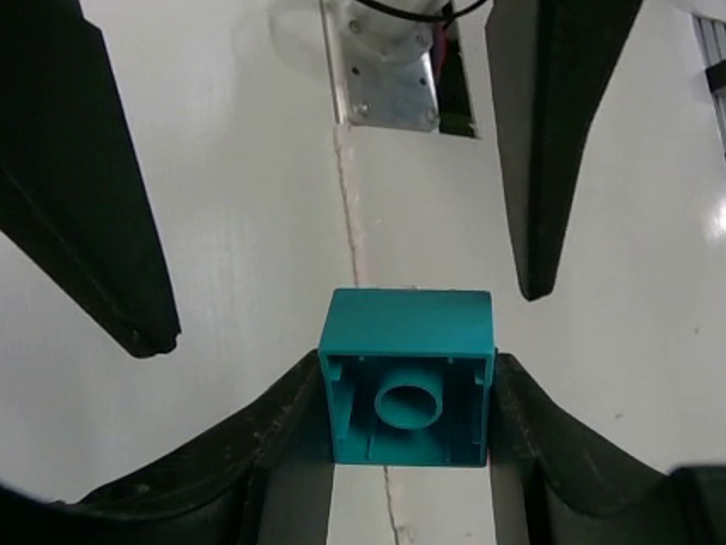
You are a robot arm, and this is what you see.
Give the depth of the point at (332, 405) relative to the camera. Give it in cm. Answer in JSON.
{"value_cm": 13.4}
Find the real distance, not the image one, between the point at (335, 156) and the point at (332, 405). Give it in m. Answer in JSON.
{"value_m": 0.365}
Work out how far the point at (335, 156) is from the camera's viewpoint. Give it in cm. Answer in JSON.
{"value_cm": 48.1}
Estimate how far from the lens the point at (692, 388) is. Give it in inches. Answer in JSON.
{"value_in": 24.2}
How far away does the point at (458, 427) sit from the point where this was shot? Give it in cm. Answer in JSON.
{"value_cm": 13.7}
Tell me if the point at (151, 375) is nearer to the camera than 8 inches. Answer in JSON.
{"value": false}
